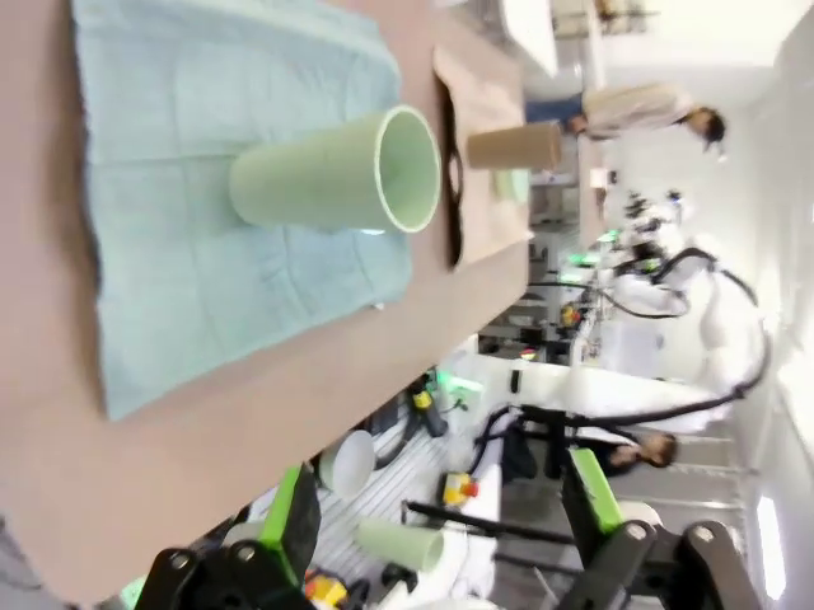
Which is the closer of the two, the pale green cup near <338, 170> or the green mat near <192, 254>?

The pale green cup.

How wide does the pale green cup near <338, 170> measure, in meters?

~0.071 m.

